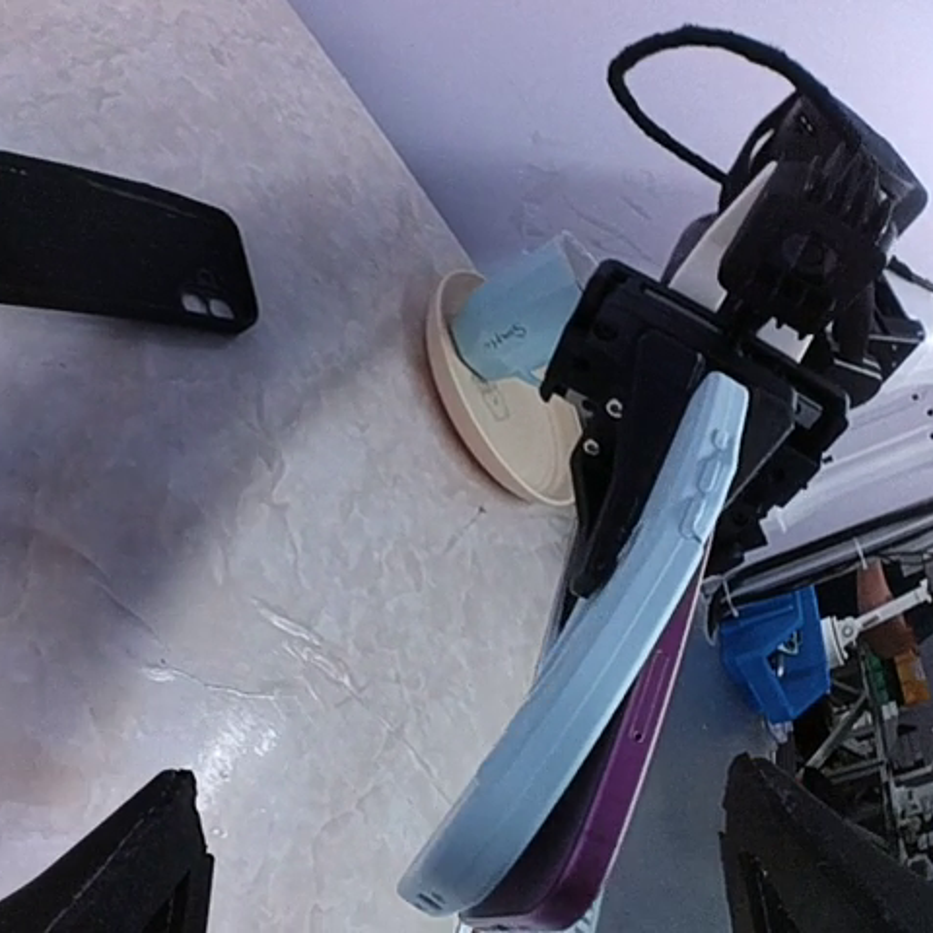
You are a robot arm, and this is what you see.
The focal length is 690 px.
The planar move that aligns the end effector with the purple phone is fifteen millimetres to the right and ten millimetres down.
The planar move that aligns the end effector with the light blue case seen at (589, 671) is twenty-two millimetres to the right and seven millimetres up.
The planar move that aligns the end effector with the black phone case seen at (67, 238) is one hundred sixty-eight millimetres to the left and sixty-five millimetres up.
